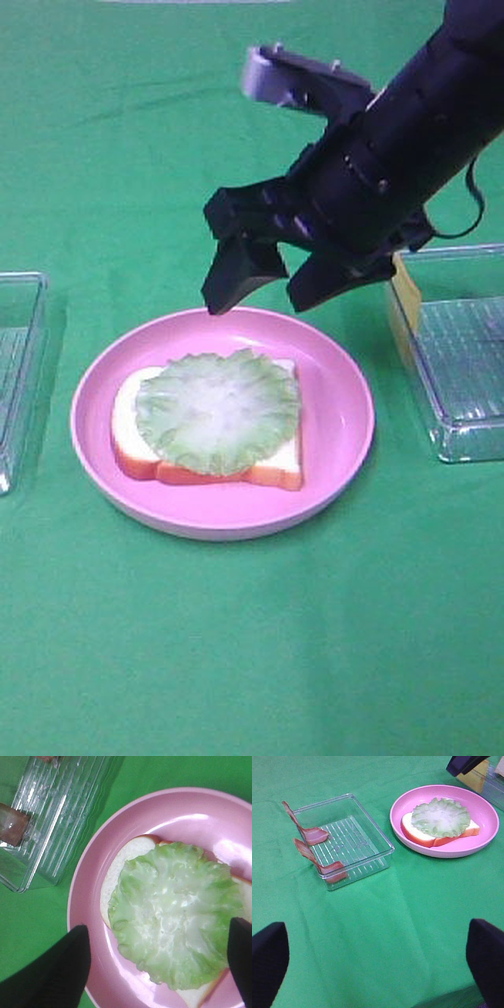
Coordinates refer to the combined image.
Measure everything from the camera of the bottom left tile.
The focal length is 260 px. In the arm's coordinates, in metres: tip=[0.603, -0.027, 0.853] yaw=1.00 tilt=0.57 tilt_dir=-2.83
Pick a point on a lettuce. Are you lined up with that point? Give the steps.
Lettuce: pixel (177, 911)
Where the gripper would land: (204, 911)
Gap right in the image ~ -0.022 m
Gap up in the image ~ -0.002 m
Image right, in the arm's axes = (cos(yaw), sin(yaw)) = (cos(1.00), sin(1.00)) = (0.540, 0.841)
Image up, in the arm's axes = (-sin(yaw), cos(yaw)) = (-0.841, 0.540)
Move = gap right * image right + gap up * image up = -0.022 * (0.540, 0.841) + (-0.002) * (-0.841, 0.540) = (-0.010, -0.020) m
New position = tip + move = (0.603, -0.027) + (-0.010, -0.020) = (0.593, -0.047) m
Length of the move = sqrt((-0.010)**2 + (-0.020)**2) = 0.022 m
Lined up (within 0.02 m)? 0.022 >= 0.02, so no
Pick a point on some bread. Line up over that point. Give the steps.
Bread: pixel (248, 896)
Where the gripper would land: (204, 911)
Gap right in the image ~ 0.031 m
Gap up in the image ~ 0.013 m
Image right, in the arm's axes = (cos(yaw), sin(yaw)) = (cos(1.00), sin(1.00)) = (0.540, 0.841)
Image up, in the arm's axes = (-sin(yaw), cos(yaw)) = (-0.841, 0.540)
Move = gap right * image right + gap up * image up = 0.031 * (0.540, 0.841) + 0.013 * (-0.841, 0.540) = (0.006, 0.033) m
New position = tip + move = (0.603, -0.027) + (0.006, 0.033) = (0.609, 0.006) m
Length of the move = sqrt(0.006**2 + 0.033**2) = 0.034 m
Already lined up (within 0.02 m)? 0.034 >= 0.02, so no
